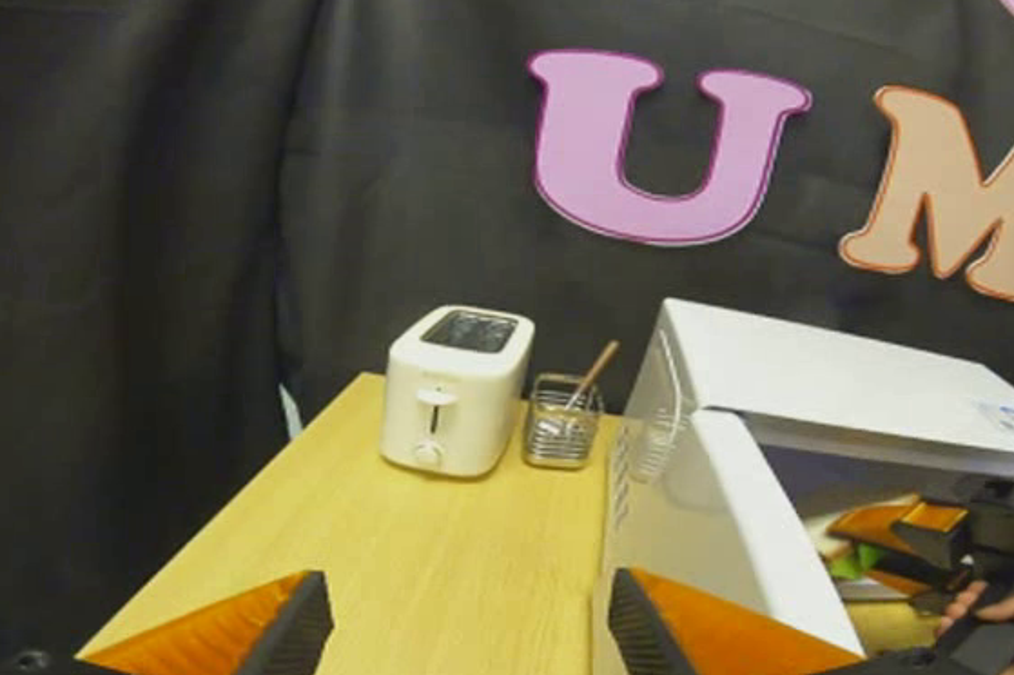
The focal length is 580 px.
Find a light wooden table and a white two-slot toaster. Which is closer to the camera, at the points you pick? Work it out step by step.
Light wooden table: at (443, 608), depth ~ 40.8 cm
White two-slot toaster: at (454, 391), depth ~ 53.2 cm
Comparison: 40.8 < 53.2
Closer to the camera: light wooden table
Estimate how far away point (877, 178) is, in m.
0.527
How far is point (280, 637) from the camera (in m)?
0.102
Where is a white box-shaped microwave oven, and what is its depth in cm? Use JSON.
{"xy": [838, 427], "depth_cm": 31.4}
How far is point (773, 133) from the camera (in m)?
0.547
